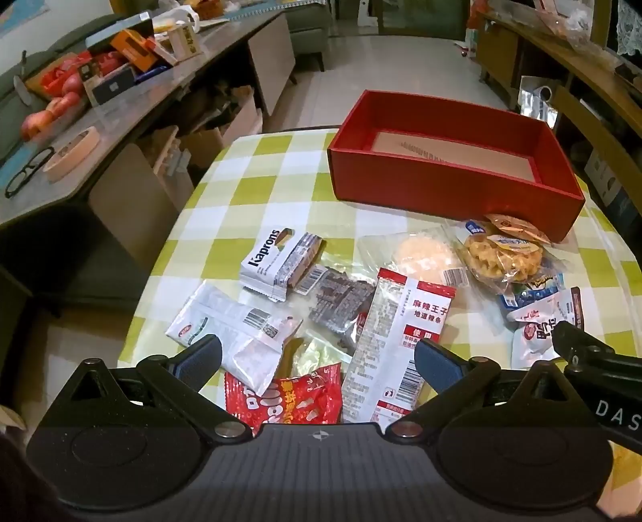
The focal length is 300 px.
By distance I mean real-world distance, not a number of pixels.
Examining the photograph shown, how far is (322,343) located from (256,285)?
0.278ft

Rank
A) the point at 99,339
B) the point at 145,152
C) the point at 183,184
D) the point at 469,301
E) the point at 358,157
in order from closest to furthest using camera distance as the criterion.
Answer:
1. the point at 469,301
2. the point at 358,157
3. the point at 145,152
4. the point at 183,184
5. the point at 99,339

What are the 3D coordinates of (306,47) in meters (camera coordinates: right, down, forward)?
(-0.065, -1.061, 1.136)

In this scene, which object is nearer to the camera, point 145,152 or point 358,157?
point 358,157

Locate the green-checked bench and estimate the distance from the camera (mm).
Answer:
[240, 208], 361 mm

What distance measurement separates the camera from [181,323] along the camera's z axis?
0.28 m

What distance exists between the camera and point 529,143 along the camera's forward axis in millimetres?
336

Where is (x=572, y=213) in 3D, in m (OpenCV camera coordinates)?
(0.263, -0.061, 0.225)

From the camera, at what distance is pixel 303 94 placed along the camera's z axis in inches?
44.37

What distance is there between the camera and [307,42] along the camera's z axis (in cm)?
110.7

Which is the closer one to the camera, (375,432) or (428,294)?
(375,432)

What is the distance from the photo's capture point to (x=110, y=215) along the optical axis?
0.28 meters

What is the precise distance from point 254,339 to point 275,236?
0.379 feet

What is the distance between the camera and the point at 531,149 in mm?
341

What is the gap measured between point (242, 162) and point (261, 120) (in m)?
0.43

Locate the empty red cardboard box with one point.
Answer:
(453,160)

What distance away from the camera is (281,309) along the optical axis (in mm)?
268

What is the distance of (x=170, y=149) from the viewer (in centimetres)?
45.0

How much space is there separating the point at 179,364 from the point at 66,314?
897mm
